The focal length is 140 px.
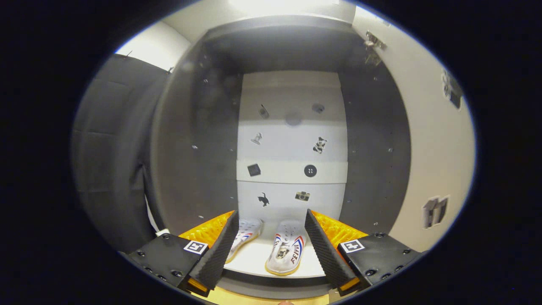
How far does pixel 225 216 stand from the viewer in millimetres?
128

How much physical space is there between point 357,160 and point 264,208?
0.31m

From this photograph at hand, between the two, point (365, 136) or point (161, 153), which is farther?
point (365, 136)

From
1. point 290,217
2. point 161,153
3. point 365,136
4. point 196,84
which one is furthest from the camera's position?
point 290,217

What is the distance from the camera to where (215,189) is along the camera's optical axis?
0.29m

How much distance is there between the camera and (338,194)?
0.38m

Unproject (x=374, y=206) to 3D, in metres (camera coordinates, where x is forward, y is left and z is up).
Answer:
(0.198, -0.190, -0.106)

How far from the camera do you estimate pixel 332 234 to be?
87mm

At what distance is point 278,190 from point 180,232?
29.4cm

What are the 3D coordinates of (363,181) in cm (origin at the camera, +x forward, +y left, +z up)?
(26.3, -20.0, -6.2)

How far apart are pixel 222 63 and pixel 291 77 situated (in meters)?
0.25

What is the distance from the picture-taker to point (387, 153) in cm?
18.1

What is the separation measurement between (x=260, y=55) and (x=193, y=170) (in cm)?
37.6

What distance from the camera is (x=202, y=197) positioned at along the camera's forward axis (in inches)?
9.36

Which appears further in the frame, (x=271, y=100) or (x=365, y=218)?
(x=271, y=100)

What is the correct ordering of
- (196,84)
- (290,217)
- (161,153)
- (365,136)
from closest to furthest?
(161,153)
(196,84)
(365,136)
(290,217)

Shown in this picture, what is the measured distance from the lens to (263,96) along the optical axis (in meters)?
0.42

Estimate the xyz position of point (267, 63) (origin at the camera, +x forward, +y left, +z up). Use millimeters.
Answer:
(341, 22, 344)

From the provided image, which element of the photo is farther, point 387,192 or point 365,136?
point 365,136

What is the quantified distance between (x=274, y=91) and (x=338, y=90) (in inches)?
8.75

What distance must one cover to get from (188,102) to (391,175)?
372 mm

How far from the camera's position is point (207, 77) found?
8.90 inches

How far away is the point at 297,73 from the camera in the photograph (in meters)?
0.41
